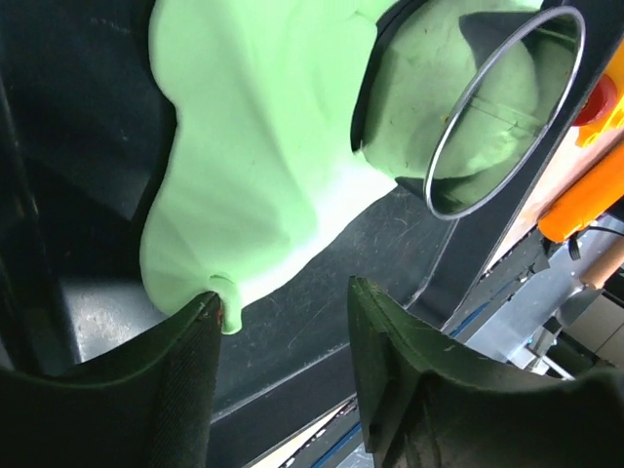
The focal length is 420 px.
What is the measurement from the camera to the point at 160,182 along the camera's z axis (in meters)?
0.108

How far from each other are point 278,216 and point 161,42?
2.59 inches

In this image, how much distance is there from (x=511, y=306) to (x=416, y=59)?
18.31 inches

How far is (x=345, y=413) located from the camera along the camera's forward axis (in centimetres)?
35.9

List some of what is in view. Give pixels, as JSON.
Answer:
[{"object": "metal ring cutter", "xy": [504, 108]}]

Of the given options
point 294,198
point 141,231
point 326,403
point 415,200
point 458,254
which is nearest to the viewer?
point 141,231

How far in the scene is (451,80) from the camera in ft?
0.375

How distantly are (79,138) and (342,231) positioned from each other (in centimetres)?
11.4

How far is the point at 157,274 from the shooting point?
0.124 metres

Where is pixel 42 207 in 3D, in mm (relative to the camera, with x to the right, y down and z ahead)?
(-61, -6, 92)

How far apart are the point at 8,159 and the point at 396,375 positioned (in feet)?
0.287

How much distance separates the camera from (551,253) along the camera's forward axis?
0.444 m

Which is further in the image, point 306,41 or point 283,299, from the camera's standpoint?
point 283,299

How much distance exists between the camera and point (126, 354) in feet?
0.264

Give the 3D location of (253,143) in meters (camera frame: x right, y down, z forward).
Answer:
(-0.016, -0.025, 0.115)

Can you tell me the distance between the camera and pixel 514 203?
236 millimetres

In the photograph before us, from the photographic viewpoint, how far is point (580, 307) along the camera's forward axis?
2.625ft

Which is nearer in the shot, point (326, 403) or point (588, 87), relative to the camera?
point (588, 87)
